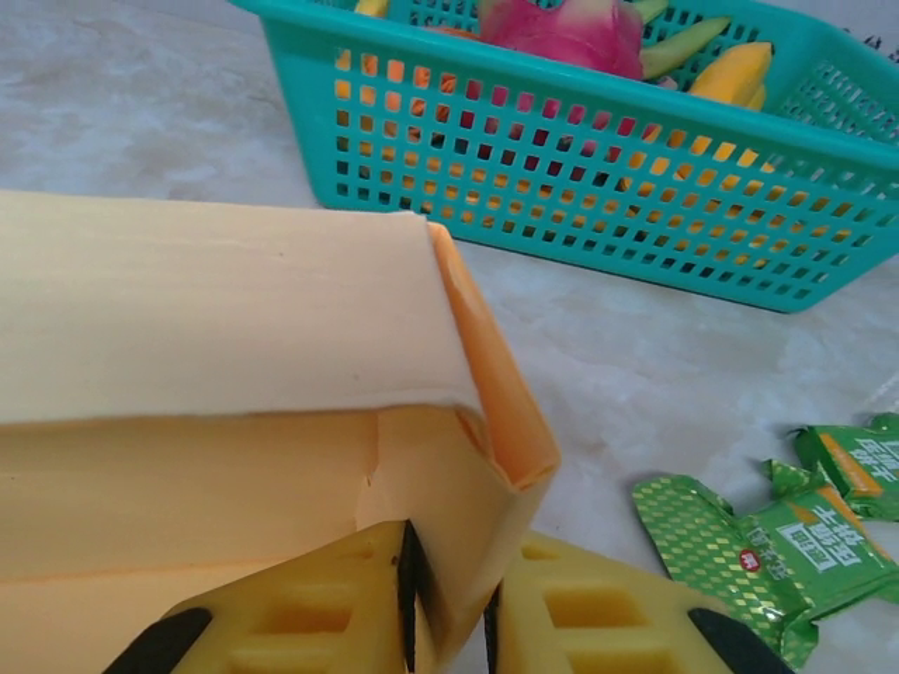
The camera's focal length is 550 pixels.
From the camera's view, does the green wrapper at pixel (794, 562) add to the count of things on the gripper's right side?
Answer:
Yes
Scanning the gripper left-to-right across the camera view, does it line up with the green wrapper at pixel (794, 562) after or before crossing where it is now?
Answer:
After
